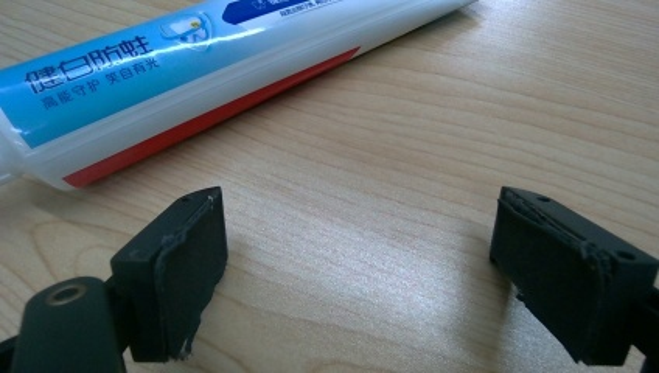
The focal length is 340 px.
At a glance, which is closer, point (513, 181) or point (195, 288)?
point (195, 288)

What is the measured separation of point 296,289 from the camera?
9.9 cm

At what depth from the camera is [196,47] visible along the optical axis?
10.3 cm

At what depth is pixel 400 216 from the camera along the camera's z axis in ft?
0.359

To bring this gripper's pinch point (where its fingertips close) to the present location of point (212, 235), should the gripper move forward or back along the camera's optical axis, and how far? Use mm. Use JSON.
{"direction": "back", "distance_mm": 32}

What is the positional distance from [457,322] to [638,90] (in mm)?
122

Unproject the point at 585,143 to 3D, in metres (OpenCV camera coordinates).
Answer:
(0.094, -0.015, 0.122)

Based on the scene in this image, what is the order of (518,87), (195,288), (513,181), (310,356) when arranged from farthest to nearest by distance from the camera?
(518,87)
(513,181)
(310,356)
(195,288)

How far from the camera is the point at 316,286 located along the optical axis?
9.9 cm

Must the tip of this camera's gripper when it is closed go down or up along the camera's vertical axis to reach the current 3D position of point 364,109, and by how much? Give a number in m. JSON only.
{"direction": "up", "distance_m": 0.036}

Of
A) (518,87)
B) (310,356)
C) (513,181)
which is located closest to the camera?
(310,356)

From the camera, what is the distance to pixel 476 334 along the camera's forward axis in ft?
0.304

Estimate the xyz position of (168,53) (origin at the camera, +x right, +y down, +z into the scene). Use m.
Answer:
(-0.048, -0.040, 0.100)

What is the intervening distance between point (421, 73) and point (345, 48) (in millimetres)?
35

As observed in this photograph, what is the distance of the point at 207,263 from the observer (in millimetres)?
78

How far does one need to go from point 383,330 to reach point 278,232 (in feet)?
0.139

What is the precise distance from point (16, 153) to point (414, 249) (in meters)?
0.113

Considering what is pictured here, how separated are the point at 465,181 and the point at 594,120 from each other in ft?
0.196

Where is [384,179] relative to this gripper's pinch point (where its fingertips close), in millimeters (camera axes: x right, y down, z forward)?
(10, -9, 4)

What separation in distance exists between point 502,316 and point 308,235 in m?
0.061

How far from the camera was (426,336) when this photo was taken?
0.093 m

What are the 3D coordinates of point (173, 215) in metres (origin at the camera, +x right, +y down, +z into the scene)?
(-0.033, 0.006, 0.072)

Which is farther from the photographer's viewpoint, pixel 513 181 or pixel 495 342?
pixel 513 181

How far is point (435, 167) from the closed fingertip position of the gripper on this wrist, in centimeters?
3.2

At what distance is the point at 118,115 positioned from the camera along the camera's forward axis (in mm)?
97

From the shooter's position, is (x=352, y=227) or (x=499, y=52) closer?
(x=352, y=227)

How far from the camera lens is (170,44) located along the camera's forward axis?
10.1 centimetres
